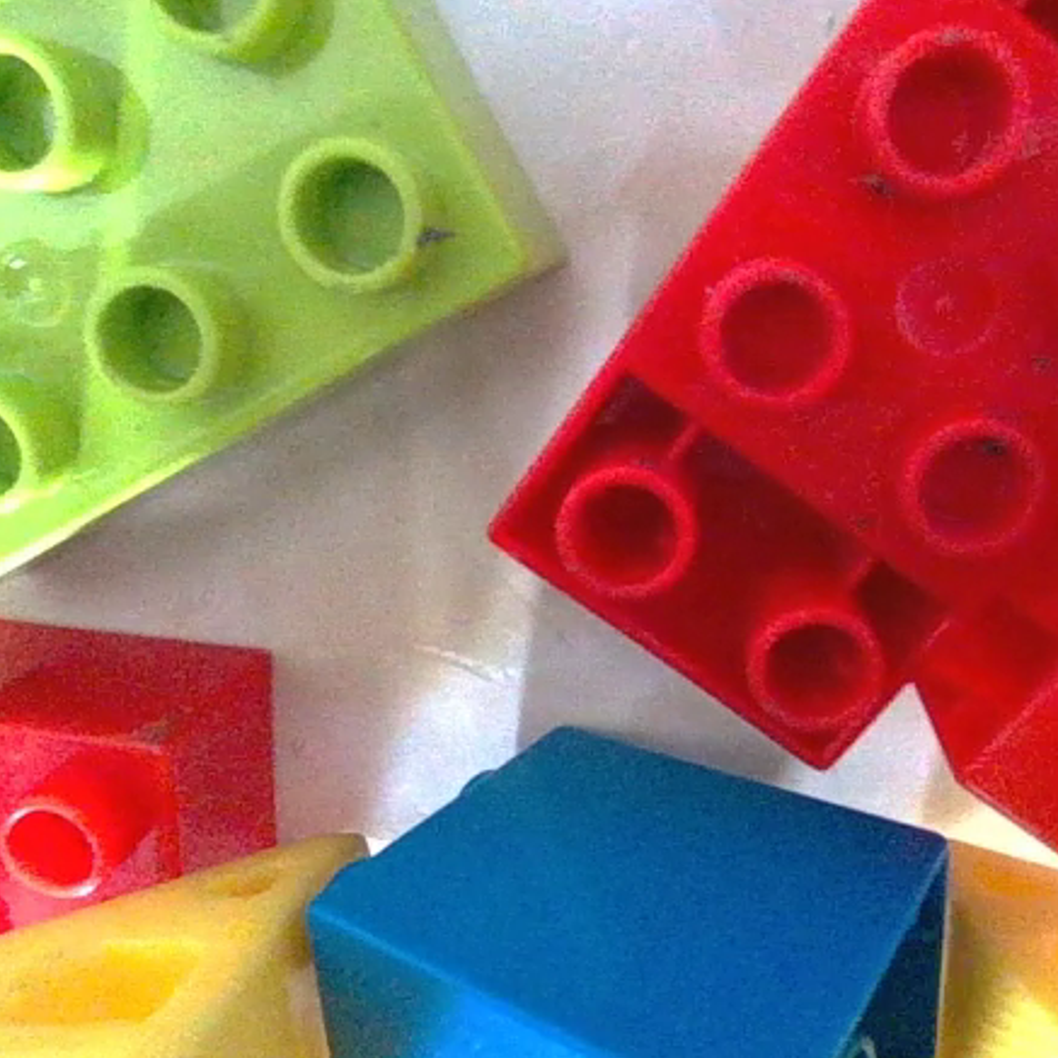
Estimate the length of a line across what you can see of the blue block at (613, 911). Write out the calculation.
Physical size ≈ 5.0 cm
Edge pixels: (311, 911), (942, 911)
Size in the image = 942 − 311 = 631 px
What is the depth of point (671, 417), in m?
0.07
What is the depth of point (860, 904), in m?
0.07
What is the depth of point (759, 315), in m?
0.06
